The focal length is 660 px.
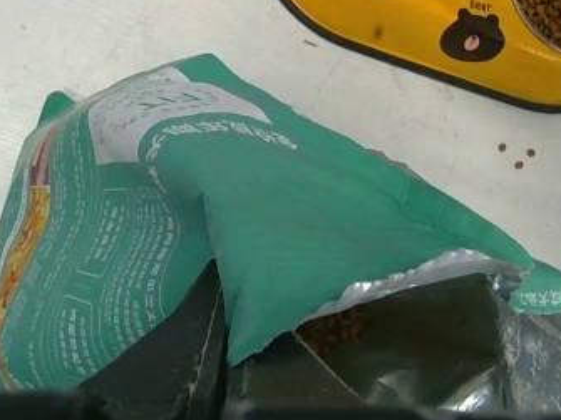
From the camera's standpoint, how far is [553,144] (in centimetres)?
58.9

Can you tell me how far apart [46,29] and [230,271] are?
0.420 meters

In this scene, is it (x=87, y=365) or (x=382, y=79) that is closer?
(x=87, y=365)

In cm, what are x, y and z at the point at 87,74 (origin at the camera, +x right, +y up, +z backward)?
(-14.1, 9.9, -47.7)

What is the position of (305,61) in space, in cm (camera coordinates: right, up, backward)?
(2.0, 11.9, -52.7)

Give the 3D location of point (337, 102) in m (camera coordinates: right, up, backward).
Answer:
(0.046, 0.086, -0.533)

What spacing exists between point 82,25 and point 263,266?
16.65 inches

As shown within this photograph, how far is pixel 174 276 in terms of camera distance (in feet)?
0.483

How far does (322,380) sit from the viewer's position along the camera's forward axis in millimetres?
83

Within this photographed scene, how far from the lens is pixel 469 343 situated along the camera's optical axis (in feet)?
0.496

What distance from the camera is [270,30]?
1.709 ft

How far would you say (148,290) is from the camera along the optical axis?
0.151 meters

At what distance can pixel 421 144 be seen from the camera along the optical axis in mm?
551

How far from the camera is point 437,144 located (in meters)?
0.556

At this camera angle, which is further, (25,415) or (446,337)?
(446,337)

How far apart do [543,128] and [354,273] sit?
532 millimetres

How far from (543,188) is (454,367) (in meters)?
0.476

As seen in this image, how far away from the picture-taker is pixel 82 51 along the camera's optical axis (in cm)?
47.7

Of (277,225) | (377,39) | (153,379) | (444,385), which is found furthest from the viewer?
(377,39)

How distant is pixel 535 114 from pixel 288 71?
229mm

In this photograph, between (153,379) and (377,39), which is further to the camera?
(377,39)

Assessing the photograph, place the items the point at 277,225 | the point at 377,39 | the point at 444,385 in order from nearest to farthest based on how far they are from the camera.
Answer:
the point at 277,225 < the point at 444,385 < the point at 377,39

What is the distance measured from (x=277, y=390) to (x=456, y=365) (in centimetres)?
8.2
